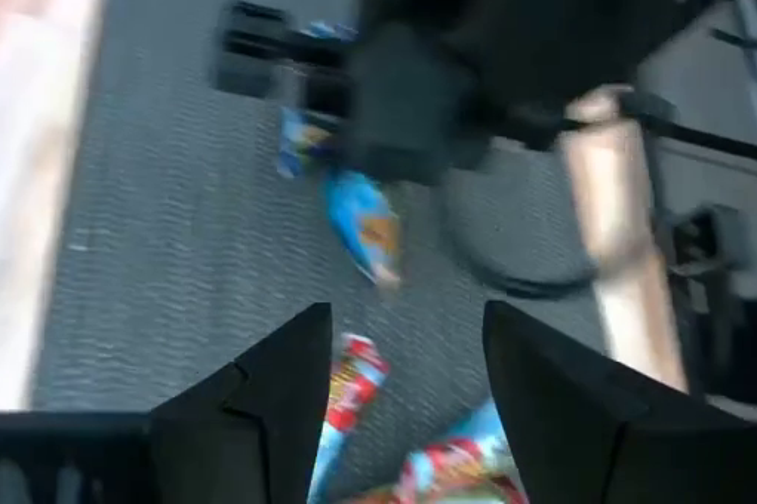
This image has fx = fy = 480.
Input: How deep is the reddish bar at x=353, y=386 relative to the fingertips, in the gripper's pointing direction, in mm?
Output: Approx. 121 millimetres.
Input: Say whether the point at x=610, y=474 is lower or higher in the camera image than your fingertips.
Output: In the camera image, the point at x=610, y=474 appears lower than the fingertips.
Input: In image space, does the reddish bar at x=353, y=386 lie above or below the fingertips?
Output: In the shot, the reddish bar at x=353, y=386 is below the fingertips.
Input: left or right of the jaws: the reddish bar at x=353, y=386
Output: Left, as far as I can tell.
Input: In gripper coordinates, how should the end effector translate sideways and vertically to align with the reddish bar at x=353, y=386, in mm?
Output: The gripper should go 19 millimetres left and 107 millimetres down.
